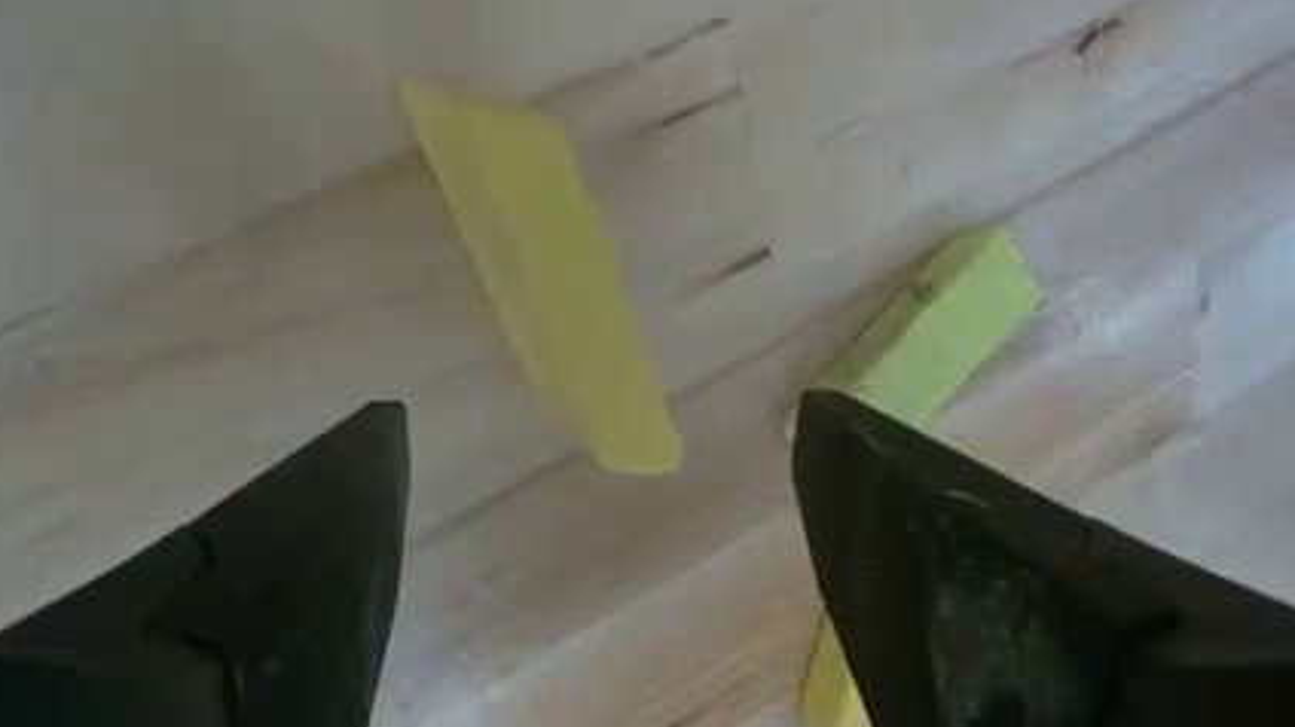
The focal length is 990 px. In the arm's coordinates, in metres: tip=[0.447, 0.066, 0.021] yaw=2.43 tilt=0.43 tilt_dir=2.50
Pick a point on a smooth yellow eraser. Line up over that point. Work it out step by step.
Smooth yellow eraser: pixel (499, 154)
Spot straight below the gripper: (518, 349)
Gap right in the picture ≈ -0.004 m
Gap up in the picture ≈ 0.027 m
Picture right, in the arm's axes = (cos(yaw), sin(yaw)) = (cos(2.43), sin(2.43)) = (-0.757, 0.653)
Picture up, in the arm's axes = (-sin(yaw), cos(yaw)) = (-0.653, -0.757)
Move = gap right × picture right + gap up × picture up = -0.004 × (-0.757, 0.653) + 0.027 × (-0.653, -0.757) = (-0.015, -0.023) m
Goal = tip + move = (0.447, 0.066) + (-0.015, -0.023) = (0.432, 0.043) m
Length of the move = √((-0.015)² + (-0.023)²) = 0.027 m
Lined up already (within 0.02 m)? 0.027 ≥ 0.02, so no
